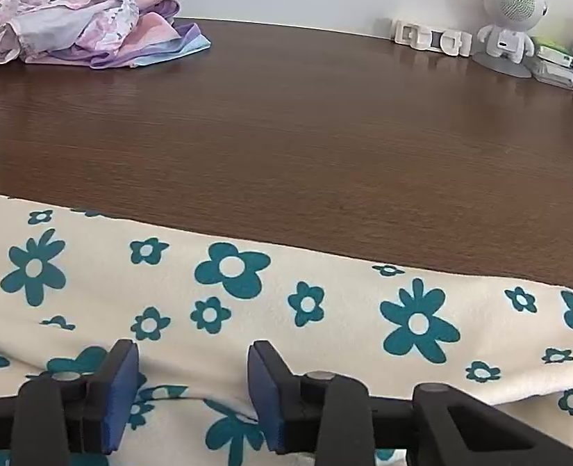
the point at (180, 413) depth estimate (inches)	6
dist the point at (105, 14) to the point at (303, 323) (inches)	16
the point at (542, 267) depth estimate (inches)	10
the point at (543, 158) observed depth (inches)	15
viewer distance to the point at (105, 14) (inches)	18
